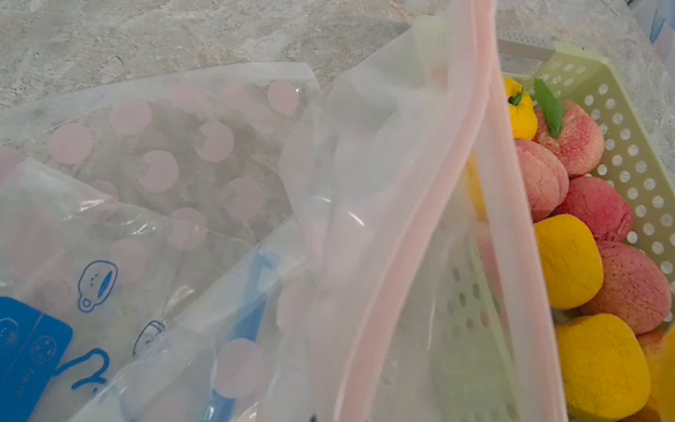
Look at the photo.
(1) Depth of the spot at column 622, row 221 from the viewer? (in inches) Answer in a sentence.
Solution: From the lens, the spot at column 622, row 221 is about 16.1 in away.
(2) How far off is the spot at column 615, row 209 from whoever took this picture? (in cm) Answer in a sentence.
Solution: The spot at column 615, row 209 has a depth from the camera of 40.3 cm.
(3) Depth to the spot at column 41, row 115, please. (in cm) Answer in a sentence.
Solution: The spot at column 41, row 115 is at a depth of 30.8 cm.
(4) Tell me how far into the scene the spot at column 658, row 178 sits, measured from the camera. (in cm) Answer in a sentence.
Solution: In camera coordinates, the spot at column 658, row 178 has a depth of 41.4 cm.
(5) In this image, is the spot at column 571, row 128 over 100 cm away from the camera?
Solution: no
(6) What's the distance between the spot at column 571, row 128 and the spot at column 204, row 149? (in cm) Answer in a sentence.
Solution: The straight-line distance between the spot at column 571, row 128 and the spot at column 204, row 149 is 30.2 cm.
